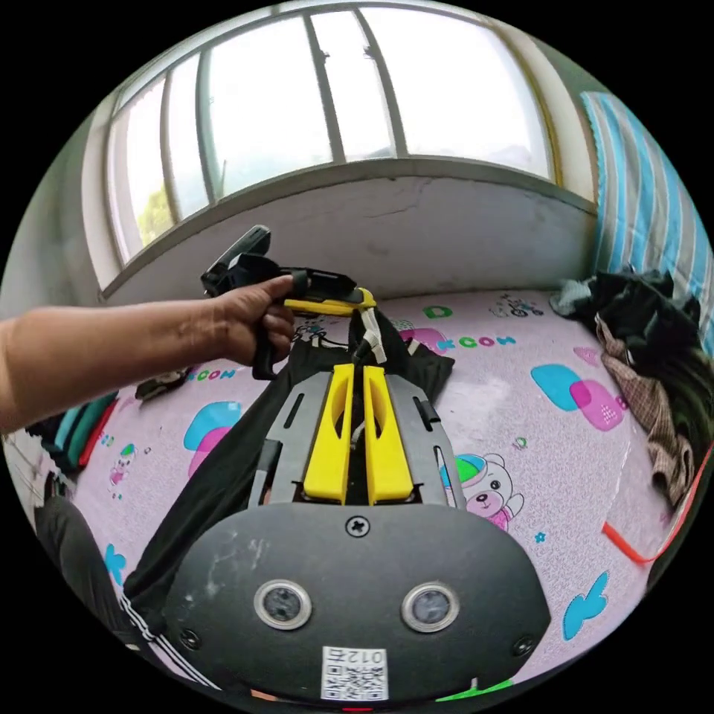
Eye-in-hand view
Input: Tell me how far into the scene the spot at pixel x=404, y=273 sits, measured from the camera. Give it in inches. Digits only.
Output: 28.4
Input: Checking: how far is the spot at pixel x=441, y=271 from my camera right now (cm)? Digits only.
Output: 70.9
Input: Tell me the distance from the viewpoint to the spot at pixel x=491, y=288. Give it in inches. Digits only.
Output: 29.1
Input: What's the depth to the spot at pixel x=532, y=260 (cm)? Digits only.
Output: 64.4
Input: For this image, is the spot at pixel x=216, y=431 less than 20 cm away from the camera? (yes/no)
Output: No.
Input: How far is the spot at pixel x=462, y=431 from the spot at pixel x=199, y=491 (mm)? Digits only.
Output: 443
